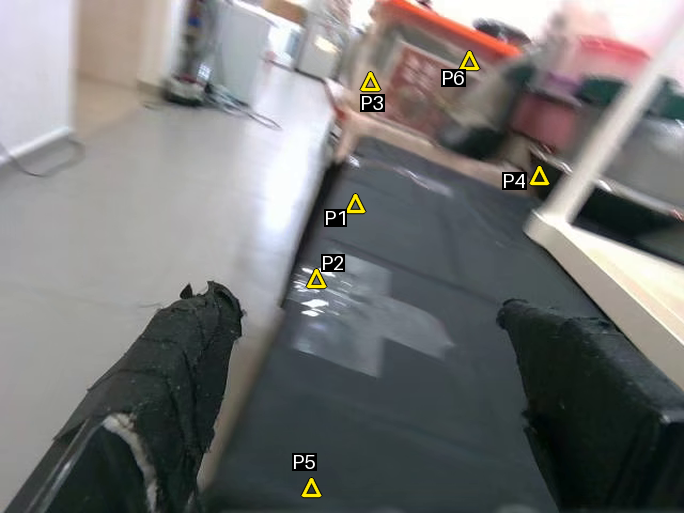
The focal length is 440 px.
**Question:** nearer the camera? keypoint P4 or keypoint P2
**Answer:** That would be keypoint P2.

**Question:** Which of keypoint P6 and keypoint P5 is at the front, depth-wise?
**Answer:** Should be keypoint P5.

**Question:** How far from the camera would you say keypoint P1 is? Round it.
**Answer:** That's 21 inches.

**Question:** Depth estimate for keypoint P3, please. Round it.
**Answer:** Estimated at 45 inches.

